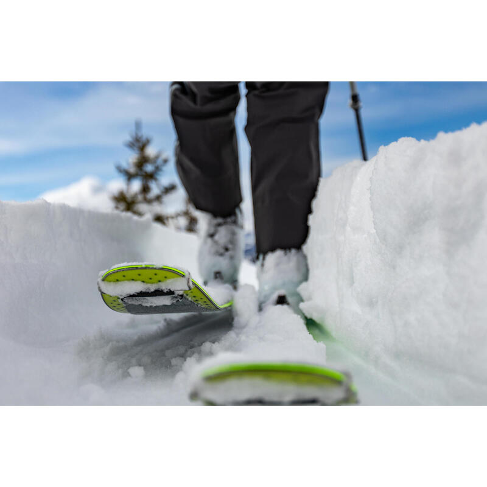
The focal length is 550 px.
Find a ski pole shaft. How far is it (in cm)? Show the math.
Position in the image: (357, 116)
Endpoints: (352, 81), (365, 160)
Size in pixels = sqrt((365 - 352)^2 + (160 - 81)^2) = 80 px
Real size ≈ 27.3 cm
Distance from the camera = focal length * real size / size in pixels = 550 * 27.3 / 80 = 187.7 cm
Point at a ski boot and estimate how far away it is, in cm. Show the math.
Position in the image: (282, 277)
Endpoints: (276, 304), (288, 249)
Size in pixels = sqrt((288 - 276)^2 + (304 - 249)^2) = 56 px
Real size ≈ 11.8 cm
Distance from the camera = focal length * real size / size in pixels = 550 * 11.8 / 56 = 115.9 cm
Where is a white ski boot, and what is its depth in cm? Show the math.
Position in the image: (221, 249)
Endpoints: (216, 282), (237, 208)
Size in pixels = sqrt((237 - 216)^2 + (282 - 208)^2) = 77 px
Real size ≈ 18.9 cm
Distance from the camera = focal length * real size / size in pixels = 550 * 18.9 / 77 = 135.0 cm
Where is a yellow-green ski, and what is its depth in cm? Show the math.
Position in the image: (154, 294)
Endpoints: (99, 283), (231, 302)
Size in pixels = sqrt((231 - 99)^2 + (302 - 283)^2) = 133 px
Real size ≈ 21.9 cm
Distance from the camera = focal length * real size / size in pixels = 550 * 21.9 / 133 = 90.6 cm
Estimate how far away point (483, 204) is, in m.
0.724
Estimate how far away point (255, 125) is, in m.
1.195
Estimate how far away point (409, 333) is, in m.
0.791
